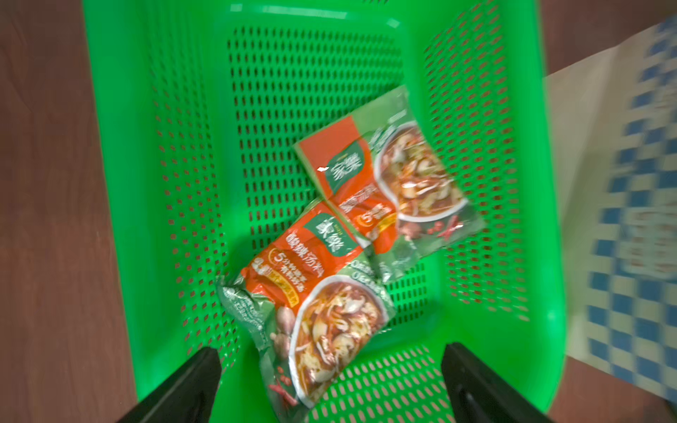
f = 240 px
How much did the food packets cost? I can't tell their price from the photo.
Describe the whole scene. A bright green plastic basket with many small holes sits on a dark brown surface, holding two packets printed with pictures of bowls of food. On the right is a blurry white object with a blue checkered pattern. Two dark gripper tips reach in from the bottom of the view.
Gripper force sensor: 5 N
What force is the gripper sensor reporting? 5 N
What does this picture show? Two food packets with red and green labels lie in a bright green plastic basket, with dark gripper tips at the bottom edge.
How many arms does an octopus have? Eight arms
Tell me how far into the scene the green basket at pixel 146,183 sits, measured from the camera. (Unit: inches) It's about 4.7 inches away.
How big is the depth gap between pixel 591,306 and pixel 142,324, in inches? 2.8 inches, approximately.
